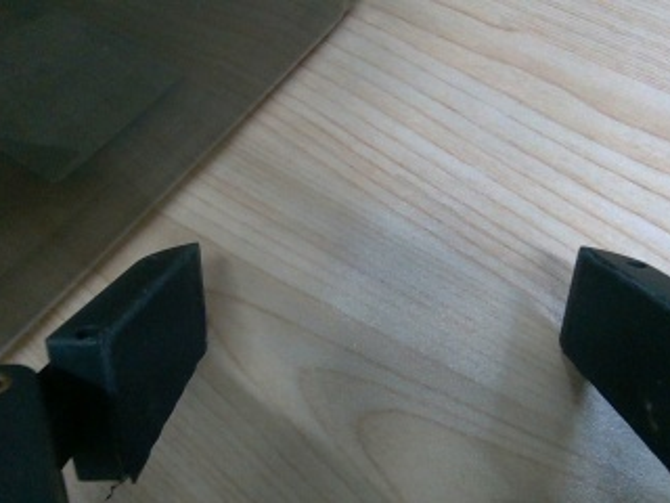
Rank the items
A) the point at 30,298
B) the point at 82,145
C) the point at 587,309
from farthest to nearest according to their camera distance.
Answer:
1. the point at 82,145
2. the point at 30,298
3. the point at 587,309

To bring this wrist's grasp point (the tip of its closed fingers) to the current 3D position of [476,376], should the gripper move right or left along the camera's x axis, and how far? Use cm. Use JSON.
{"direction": "right", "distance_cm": 2.1}

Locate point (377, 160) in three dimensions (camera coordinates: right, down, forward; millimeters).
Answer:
(12, -25, 125)

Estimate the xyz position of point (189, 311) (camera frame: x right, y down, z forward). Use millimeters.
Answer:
(-27, 11, 85)

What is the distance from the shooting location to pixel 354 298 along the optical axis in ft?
0.35

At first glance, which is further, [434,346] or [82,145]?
[82,145]

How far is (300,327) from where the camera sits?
10.3cm

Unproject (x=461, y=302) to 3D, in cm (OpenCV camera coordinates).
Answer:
(2.9, 1.2, 10.5)

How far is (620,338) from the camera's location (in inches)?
2.93

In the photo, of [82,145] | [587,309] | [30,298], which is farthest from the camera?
[82,145]

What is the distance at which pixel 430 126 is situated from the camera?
13.0 centimetres

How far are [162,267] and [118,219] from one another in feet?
0.15

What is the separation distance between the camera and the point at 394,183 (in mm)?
121

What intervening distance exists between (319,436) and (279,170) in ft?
0.22

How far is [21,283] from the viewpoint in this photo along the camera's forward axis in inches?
4.22

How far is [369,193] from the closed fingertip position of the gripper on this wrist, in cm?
2.5

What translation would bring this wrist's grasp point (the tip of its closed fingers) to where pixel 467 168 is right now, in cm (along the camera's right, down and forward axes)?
(2.6, -3.1, 1.1)

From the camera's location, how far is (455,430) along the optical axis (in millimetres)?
92

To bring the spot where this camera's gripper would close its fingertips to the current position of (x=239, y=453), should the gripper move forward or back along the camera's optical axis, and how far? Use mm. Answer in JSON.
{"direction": "back", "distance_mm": 22}

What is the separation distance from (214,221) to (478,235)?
0.07 metres

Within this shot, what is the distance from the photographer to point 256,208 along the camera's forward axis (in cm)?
11.8

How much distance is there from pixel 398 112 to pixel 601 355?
0.09 m

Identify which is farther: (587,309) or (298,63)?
(298,63)

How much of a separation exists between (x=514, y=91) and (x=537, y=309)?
70 mm

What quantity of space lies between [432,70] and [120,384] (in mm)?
124

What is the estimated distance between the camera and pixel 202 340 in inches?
3.95

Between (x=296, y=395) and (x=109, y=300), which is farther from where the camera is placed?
(x=296, y=395)
